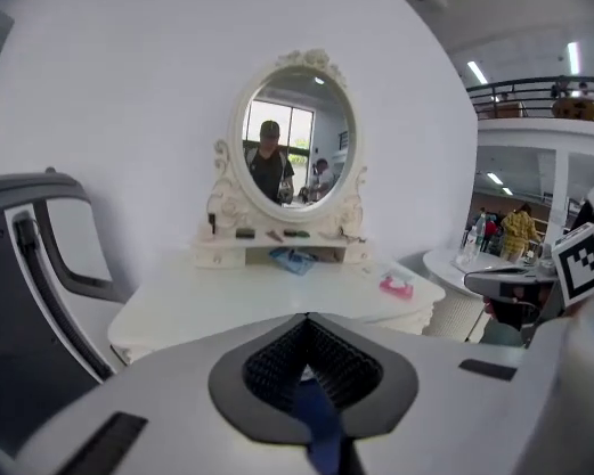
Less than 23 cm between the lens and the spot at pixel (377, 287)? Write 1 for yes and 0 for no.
0
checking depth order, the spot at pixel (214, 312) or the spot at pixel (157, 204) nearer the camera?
spot at pixel (214, 312)
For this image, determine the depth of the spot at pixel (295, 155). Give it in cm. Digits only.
62.7
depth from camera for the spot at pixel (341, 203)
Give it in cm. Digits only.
73.0
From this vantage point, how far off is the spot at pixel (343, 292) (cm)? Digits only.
49.7
